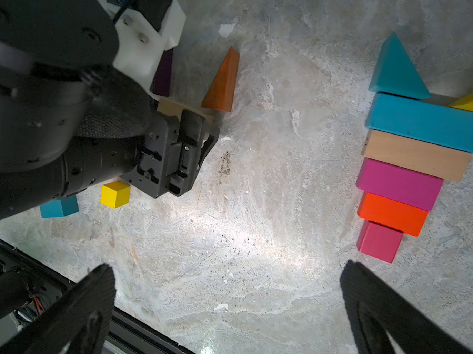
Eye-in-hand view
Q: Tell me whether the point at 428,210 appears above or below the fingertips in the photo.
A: Above.
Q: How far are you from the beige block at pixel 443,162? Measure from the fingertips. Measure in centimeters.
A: 22.1 cm.
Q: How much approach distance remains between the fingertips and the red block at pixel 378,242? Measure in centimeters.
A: 10.3 cm.
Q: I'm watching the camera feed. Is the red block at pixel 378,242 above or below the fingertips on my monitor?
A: Above.
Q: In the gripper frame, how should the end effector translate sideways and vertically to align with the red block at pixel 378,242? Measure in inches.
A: 5.7 in right / 2.9 in down.
